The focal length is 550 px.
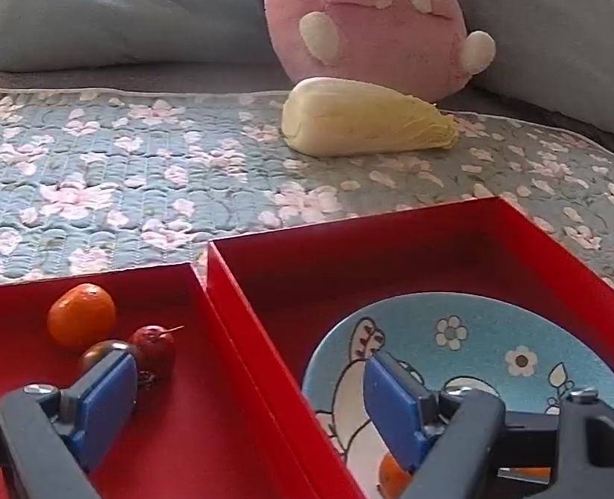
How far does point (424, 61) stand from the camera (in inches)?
27.55

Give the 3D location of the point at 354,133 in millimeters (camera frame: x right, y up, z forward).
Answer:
(51, 120, 567)

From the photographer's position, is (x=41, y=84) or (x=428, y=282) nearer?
(x=428, y=282)

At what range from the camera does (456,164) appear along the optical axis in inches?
23.78

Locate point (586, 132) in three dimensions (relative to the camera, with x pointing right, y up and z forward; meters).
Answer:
(0.456, 0.183, 0.805)

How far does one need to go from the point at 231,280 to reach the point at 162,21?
1.873 ft

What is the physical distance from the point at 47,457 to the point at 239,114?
603 millimetres

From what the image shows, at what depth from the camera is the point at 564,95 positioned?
2.604ft

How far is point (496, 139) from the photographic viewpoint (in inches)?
27.22

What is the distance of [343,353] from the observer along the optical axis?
0.309m

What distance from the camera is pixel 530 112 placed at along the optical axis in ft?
2.756

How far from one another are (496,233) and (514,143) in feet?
1.081

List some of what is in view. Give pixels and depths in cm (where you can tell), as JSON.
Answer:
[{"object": "cabbage", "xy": [366, 126], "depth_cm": 56.7}, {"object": "tangerine", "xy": [82, 315], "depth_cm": 29.2}, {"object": "dark fruit", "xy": [100, 355]}, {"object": "red fruit", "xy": [156, 349], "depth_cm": 28.8}, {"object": "floral quilt", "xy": [73, 184], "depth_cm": 46.4}]

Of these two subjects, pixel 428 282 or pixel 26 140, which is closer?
pixel 428 282

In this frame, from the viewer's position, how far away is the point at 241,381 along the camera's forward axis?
11.26 inches

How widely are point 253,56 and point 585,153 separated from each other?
496 millimetres

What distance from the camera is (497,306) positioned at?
0.349 m

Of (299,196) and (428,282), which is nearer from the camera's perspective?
(428,282)
